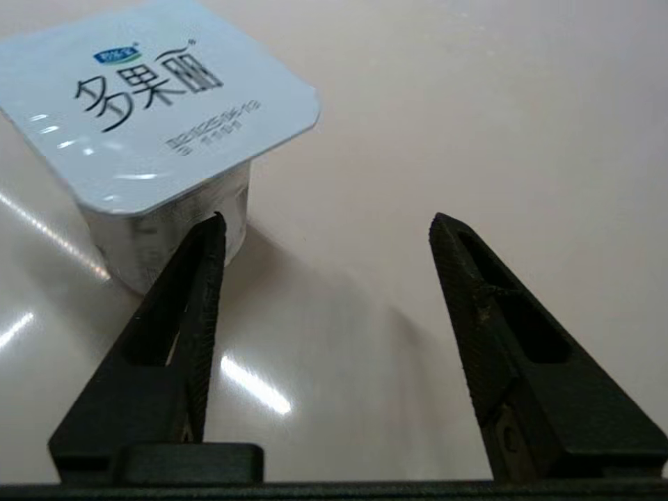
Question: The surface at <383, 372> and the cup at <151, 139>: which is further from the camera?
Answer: The surface at <383, 372>

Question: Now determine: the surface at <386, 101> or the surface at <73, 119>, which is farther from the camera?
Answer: The surface at <386, 101>

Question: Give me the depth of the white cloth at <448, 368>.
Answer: White cloth not found

